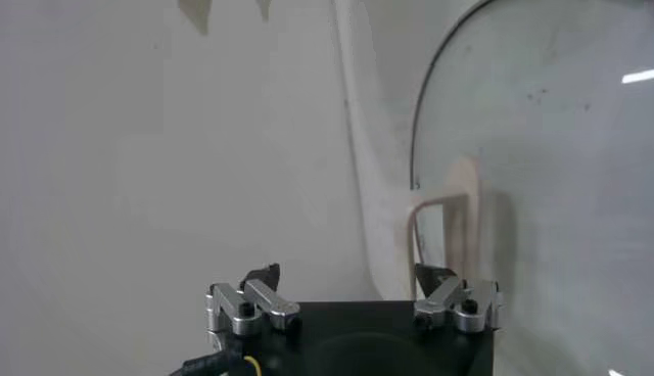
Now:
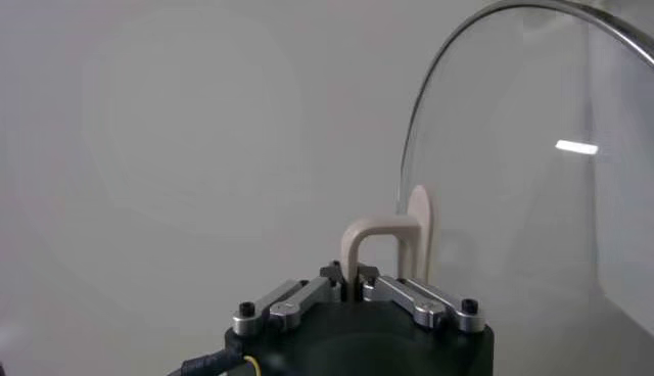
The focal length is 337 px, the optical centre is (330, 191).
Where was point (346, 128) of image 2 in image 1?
[128, 132]
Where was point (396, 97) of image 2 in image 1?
[180, 104]
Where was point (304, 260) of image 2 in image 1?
[81, 275]
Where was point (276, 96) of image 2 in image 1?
[45, 94]
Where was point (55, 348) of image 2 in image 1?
out of view
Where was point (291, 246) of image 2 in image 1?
[65, 261]
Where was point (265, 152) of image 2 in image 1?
[30, 155]
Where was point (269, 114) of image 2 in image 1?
[36, 113]
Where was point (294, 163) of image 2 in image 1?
[68, 168]
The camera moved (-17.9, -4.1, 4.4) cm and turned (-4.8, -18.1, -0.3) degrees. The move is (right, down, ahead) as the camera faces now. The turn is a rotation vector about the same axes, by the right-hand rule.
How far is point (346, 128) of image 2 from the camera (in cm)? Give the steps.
In image 1: (128, 132)
Lens distortion: small
Without the rotation = (128, 132) rotated by (4.8, 18.1, 0.3) degrees = (251, 111)
Disparity in x = 251 - 346 = -95 px
Pixels from centre = 251 - 330 = -79 px
Depth = (focal length * move right - pixels from centre * move ahead) / disparity = (337 * (-17.9) - (-79) * 4.4) / (-95) = (-6032.3 - (-347.6)) / (-95) = -5684.7 / (-95) = 59.8 cm
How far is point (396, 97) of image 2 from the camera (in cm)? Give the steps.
In image 1: (180, 104)
Lens distortion: small
Without the rotation = (180, 104) rotated by (4.8, 18.1, 0.3) degrees = (294, 81)
Disparity in x = 294 - 396 = -102 px
Pixels from centre = 294 - 330 = -36 px
Depth = (focal length * move right - pixels from centre * move ahead) / disparity = (337 * (-17.9) - (-36) * 4.4) / (-102) = (-6032.3 - (-158.4)) / (-102) = -5873.9 / (-102) = 57.6 cm
